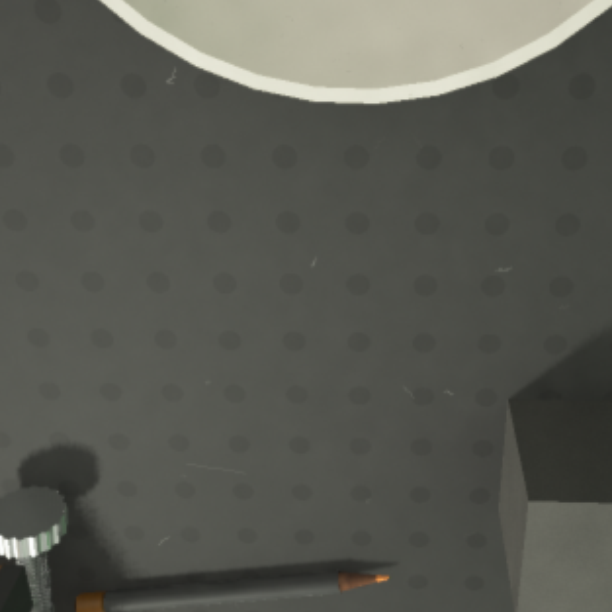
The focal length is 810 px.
How far is the block at pixel column 593, row 513 from where the picture was taken? Roughly is fine.
Answer: Roughly 213 mm.
What's the z-distance of pixel column 253, row 589 from the camera? Roughly is fine.
Answer: Roughly 293 mm.
At what distance from the camera does the bolt at pixel column 28, row 538 appear? Roughly is fine.
Answer: Roughly 268 mm.
How far back from the lens is pixel column 507, row 59? Roughly is fine.
Answer: Roughly 155 mm.
Work out how far pixel column 417, row 87 is from the camera's viewpoint. Roughly is fine.
Answer: Roughly 159 mm.
Give me the range from the camera to pixel column 186, row 96. Roughly is fine.
Answer: Roughly 214 mm.
What is the distance between the camera and pixel column 67, row 501? Roughly is fine.
Answer: Roughly 289 mm.
For this image, determine the depth of pixel column 392, row 309. Roughly is fine.
Answer: Roughly 240 mm.
